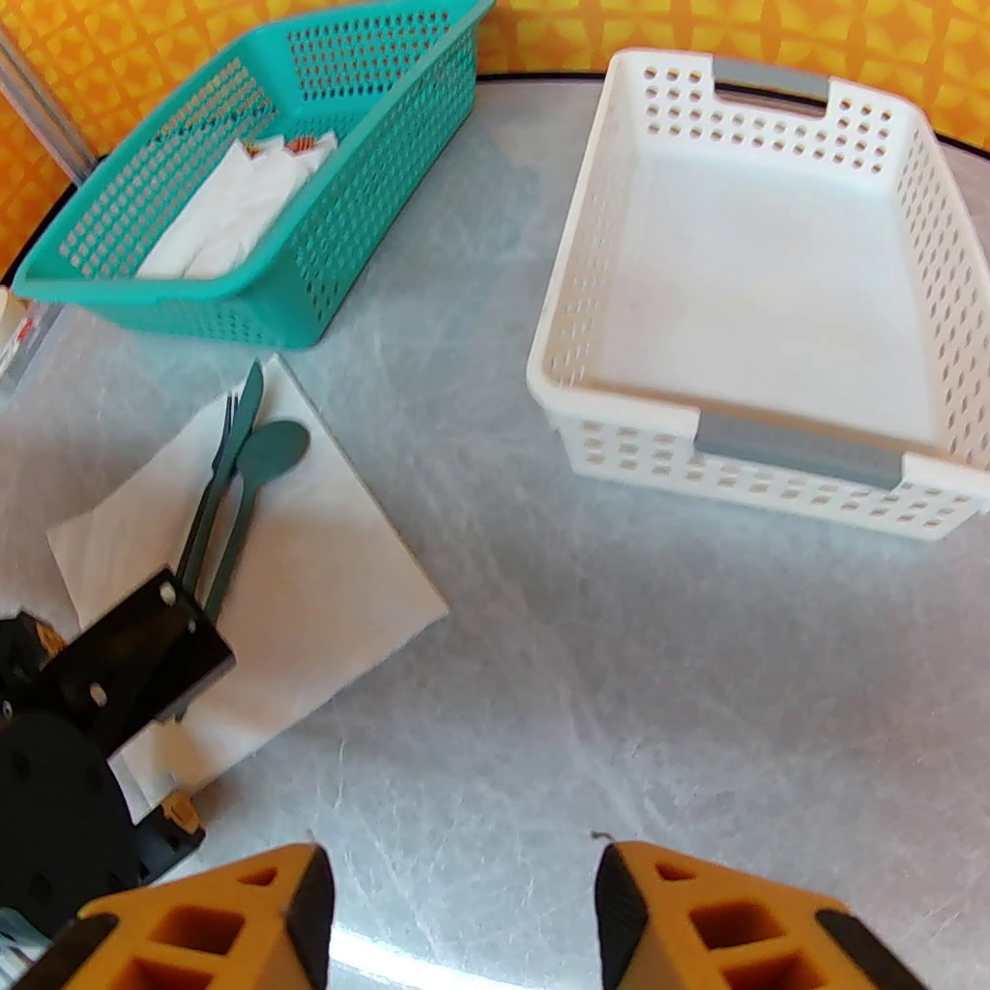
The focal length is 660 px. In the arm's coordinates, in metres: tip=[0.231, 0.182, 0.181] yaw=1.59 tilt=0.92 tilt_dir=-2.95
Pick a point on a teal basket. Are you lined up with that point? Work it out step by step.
Teal basket: at (365, 242)
Spot straight below the gripper: (553, 821)
Error right in the picture ≈ -0.088 m
Error up in the picture ≈ 0.326 m
Picture right, in the arm's axes = (cos(yaw), sin(yaw)) = (cos(1.59), sin(1.59)) = (-0.019, 1.000)
Picture up, in the arm's axes = (-sin(yaw), cos(yaw)) = (-1.000, -0.019)
Move = error right × picture right + error up × picture up = -0.088 × (-0.019, 1.000) + 0.326 × (-1.000, -0.019) = (-0.324, -0.094) m
New position = tip + move = (0.231, 0.182) + (-0.324, -0.094) = (-0.093, 0.088) m
Length of the move = √((-0.324)² + (-0.094)²) = 0.337 m
Lined up (within 0.02 m)? 0.337 ≥ 0.02, so no
